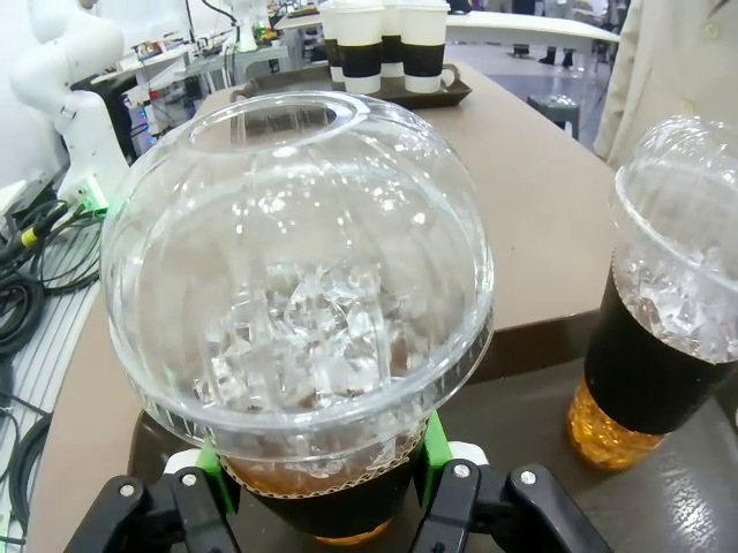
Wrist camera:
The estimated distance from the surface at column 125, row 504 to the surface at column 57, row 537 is 8 inches.
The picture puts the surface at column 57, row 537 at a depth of 7 inches.
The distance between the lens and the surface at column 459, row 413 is 9 inches.
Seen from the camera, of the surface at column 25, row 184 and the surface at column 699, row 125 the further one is the surface at column 25, row 184.
